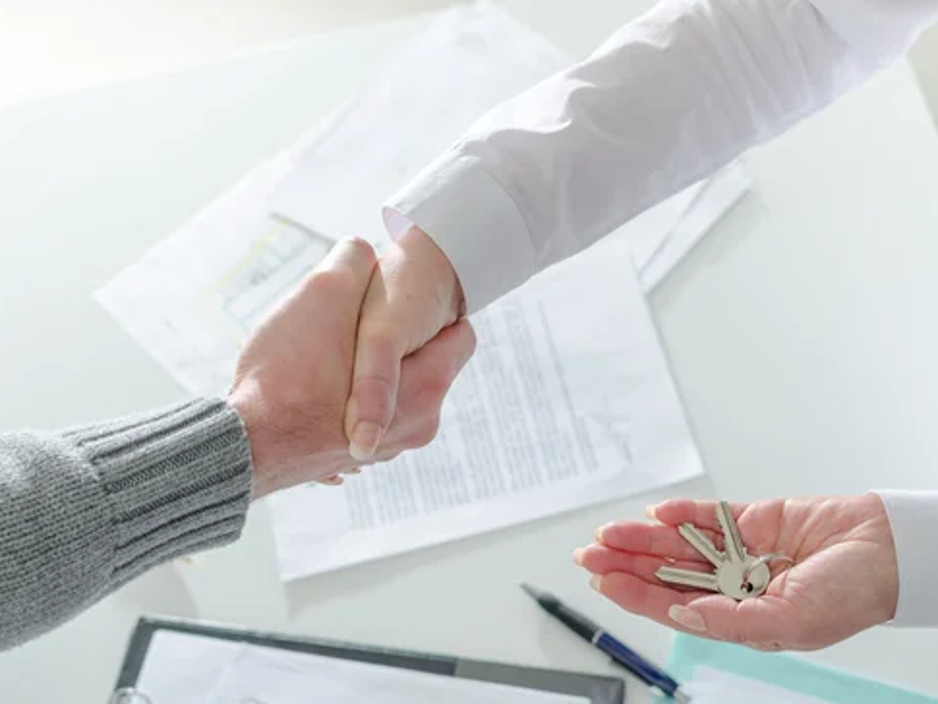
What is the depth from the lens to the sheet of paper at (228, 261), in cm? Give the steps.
Edges: (99, 304), (289, 156)
Physical span parallel to the image plane ≈ 21.9 cm
Apparent span = √((289 − 99)² + (304 − 156)²) = 241 px
Focal length ≈ 1150 px
Distance = focal length × physical span ÷ apparent span = 1150 × 21.9 ÷ 241 = 104.5 cm
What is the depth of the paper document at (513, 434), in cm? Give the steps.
Edges: (270, 502), (679, 395)
Physical span parallel to the image plane ≈ 33.8 cm
Apparent span = √((679 − 270)² + (502 − 395)²) = 423 px
Distance = focal length × physical span ÷ apparent span = 1150 × 33.8 ÷ 423 = 91.9 cm
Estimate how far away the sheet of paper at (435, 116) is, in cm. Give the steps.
Edges: (306, 228), (519, 22)
Physical span parallel to the image plane ≈ 28.2 cm
Apparent span = √((519 − 306)² + (228 − 22)²) = 296 px
Distance = focal length × physical span ÷ apparent span = 1150 × 28.2 ÷ 296 = 109.6 cm
